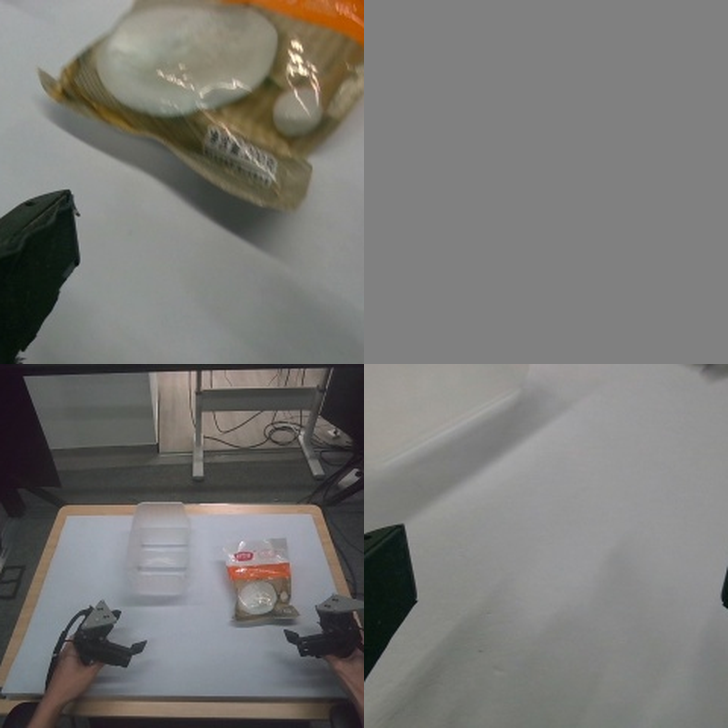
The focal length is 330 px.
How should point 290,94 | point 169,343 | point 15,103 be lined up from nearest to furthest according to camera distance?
point 169,343
point 290,94
point 15,103

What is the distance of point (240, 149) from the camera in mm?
134

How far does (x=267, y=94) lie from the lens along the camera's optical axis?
0.145 m

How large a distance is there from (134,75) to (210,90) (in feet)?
0.123

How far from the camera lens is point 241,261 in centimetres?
13.5

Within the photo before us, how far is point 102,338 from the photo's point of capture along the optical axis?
126 mm

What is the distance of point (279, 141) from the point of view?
0.146 m

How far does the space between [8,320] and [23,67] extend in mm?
189

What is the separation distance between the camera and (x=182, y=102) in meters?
0.144

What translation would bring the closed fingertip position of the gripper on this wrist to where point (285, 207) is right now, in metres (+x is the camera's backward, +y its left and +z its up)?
(-0.014, -0.022, -0.001)

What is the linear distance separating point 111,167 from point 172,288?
0.068 m

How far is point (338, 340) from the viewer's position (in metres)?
0.117

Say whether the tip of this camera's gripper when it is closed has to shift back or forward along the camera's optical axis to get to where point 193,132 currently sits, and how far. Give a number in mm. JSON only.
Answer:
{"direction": "forward", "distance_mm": 30}

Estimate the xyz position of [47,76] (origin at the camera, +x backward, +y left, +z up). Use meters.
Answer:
(-0.189, 0.074, 0.059)

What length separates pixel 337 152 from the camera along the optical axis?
16.0 cm

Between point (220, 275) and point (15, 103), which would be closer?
point (220, 275)

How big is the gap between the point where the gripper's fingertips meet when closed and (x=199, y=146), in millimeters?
40

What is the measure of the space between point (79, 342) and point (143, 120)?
0.095 meters

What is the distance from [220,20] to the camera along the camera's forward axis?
6.49 inches

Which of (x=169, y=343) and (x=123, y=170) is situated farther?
(x=123, y=170)

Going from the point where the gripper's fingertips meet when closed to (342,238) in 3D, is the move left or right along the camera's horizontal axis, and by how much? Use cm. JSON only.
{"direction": "right", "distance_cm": 5.1}

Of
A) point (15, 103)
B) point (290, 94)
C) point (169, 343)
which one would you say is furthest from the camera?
point (15, 103)

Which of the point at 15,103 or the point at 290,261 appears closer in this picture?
the point at 290,261

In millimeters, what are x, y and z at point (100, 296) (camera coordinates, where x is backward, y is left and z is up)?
(-134, 32, -46)

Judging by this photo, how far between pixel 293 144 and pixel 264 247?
0.049 m

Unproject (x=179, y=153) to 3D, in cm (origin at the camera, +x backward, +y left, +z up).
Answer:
(-14.1, 0.1, 1.2)

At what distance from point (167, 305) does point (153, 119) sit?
7.9 cm
